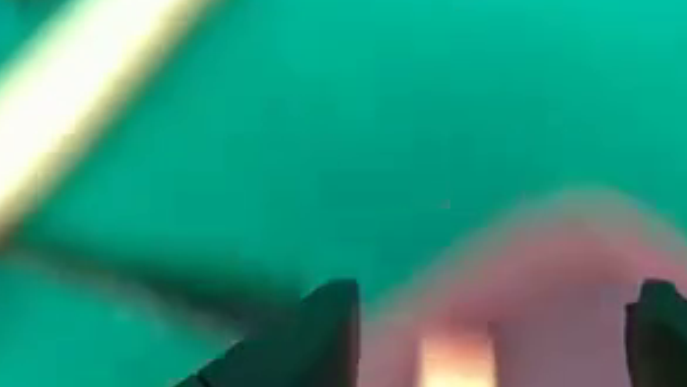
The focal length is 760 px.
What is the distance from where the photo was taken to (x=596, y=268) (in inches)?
7.94

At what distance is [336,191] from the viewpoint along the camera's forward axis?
21.0 cm

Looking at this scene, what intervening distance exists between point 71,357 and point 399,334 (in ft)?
0.31

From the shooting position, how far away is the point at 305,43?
0.21m

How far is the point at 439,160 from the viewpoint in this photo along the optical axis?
0.671ft

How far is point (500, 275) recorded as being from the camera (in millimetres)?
206

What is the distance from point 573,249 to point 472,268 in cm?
2.8

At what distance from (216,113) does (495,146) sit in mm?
76

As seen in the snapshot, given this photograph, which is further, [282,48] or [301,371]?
[282,48]

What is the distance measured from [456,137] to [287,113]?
0.05 m

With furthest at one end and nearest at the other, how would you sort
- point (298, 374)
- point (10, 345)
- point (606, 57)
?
point (10, 345)
point (606, 57)
point (298, 374)

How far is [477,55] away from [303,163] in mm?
55

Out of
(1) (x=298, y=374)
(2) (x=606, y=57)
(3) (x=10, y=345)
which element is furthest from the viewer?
(3) (x=10, y=345)

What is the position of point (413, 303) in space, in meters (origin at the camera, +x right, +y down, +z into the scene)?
(0.020, 0.030, 0.210)

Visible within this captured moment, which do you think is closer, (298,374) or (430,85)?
(298,374)

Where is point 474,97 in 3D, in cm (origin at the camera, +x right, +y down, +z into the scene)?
(3.5, -2.6, 20.1)

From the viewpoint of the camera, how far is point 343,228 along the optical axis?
211 mm

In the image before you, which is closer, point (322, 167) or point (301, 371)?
point (301, 371)

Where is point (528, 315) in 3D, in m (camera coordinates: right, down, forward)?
(0.051, 0.033, 0.206)

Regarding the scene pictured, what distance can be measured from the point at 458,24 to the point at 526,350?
0.09 metres

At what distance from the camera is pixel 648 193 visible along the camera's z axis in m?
0.20

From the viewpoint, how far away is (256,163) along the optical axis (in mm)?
212

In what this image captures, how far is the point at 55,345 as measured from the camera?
228 millimetres
